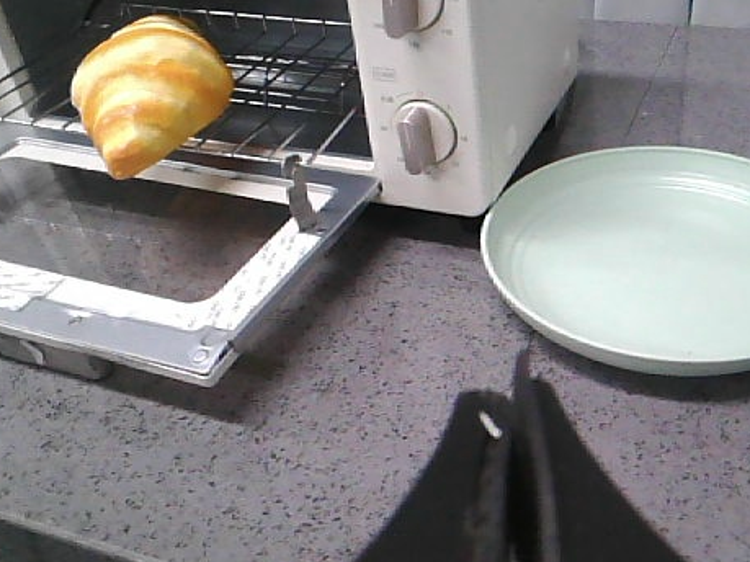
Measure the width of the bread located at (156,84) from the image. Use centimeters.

7.9 centimeters

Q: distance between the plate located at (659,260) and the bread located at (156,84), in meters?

0.283 meters

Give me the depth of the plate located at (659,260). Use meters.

0.445 meters

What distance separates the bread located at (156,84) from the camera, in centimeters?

41.7 centimeters

